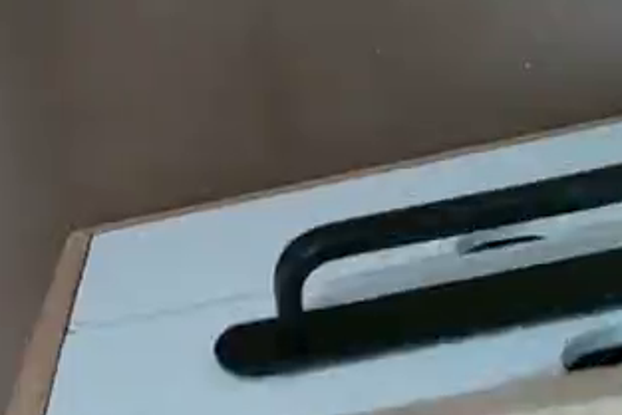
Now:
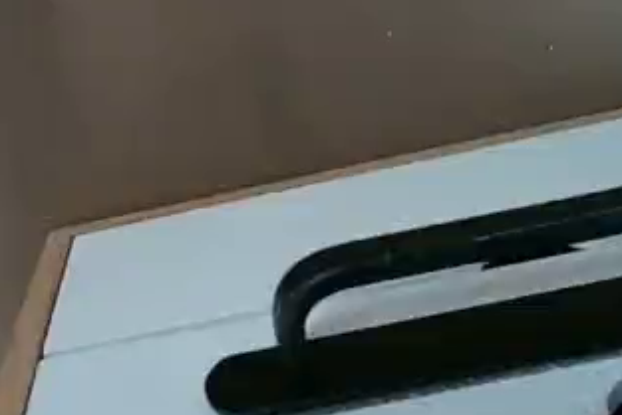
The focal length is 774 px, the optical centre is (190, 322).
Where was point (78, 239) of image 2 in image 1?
[96, 237]
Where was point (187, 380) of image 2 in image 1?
[197, 346]
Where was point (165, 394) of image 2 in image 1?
[178, 357]
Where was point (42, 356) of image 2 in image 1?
[68, 329]
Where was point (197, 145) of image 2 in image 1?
[206, 152]
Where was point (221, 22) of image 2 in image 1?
[228, 41]
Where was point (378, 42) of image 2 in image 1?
[370, 59]
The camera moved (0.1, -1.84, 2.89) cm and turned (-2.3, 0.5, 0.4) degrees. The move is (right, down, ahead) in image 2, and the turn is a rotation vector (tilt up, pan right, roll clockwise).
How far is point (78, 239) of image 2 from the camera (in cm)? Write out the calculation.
In image 1: (96, 237)
Lens distortion: small
Corrected for the turn = (96, 237) rotated by (2.3, -0.5, -0.4) degrees = (88, 206)
Shift in y = 206 - 239 = -33 px
Pixels from centre = 206 - 322 = -116 px
Depth = (focal length * move down - pixels from centre * move ahead) / shift = (774 * (-1.84) - (-116) * 2.89) / (-33) = (-1424.16 - (-335.24)) / (-33) = -1088.92 / (-33) = 33.0 cm
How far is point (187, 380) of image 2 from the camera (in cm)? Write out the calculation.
In image 1: (197, 346)
Lens distortion: small
Corrected for the turn = (197, 346) rotated by (2.3, -0.5, -0.4) degrees = (190, 315)
Shift in y = 315 - 380 = -65 px
Pixels from centre = 315 - 322 = -7 px
Depth = (focal length * move down - pixels from centre * move ahead) / shift = (774 * (-1.84) - (-7) * 2.89) / (-65) = (-1424.16 - (-20.23)) / (-65) = -1403.93 / (-65) = 21.6 cm
